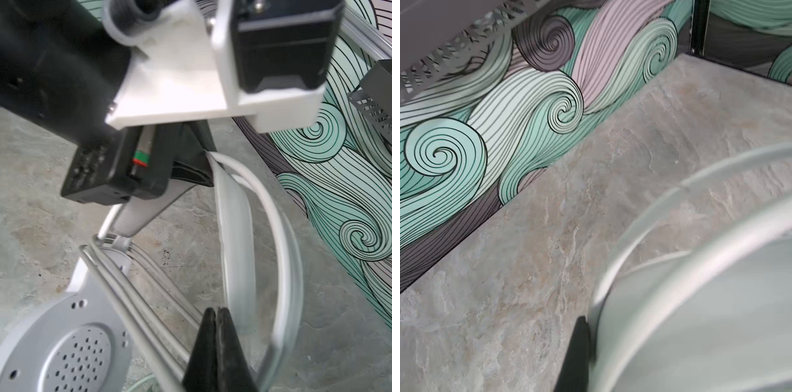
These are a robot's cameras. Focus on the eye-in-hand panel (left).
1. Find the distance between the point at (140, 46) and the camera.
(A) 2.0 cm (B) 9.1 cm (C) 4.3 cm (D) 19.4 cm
(B)
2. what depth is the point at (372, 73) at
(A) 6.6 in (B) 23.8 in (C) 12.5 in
(C)
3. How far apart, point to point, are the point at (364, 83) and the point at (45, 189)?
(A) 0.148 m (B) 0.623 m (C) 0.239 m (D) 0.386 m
(B)
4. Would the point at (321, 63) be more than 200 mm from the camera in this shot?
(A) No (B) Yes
(A)
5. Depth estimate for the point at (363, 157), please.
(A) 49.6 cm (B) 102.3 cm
(A)
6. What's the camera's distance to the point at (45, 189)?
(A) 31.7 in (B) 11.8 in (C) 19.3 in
(C)
